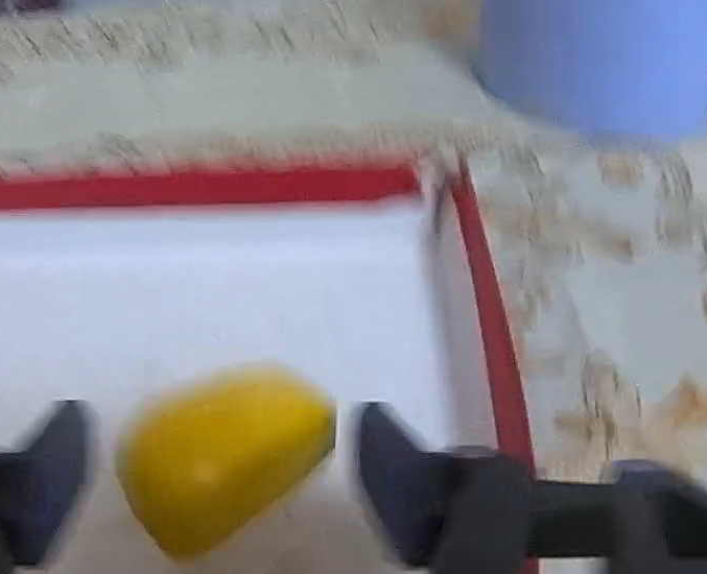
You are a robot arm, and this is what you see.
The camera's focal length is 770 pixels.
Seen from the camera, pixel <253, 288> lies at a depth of 28cm.
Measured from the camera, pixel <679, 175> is 35cm away.
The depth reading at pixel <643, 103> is 37cm.
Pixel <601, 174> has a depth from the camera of 35cm.
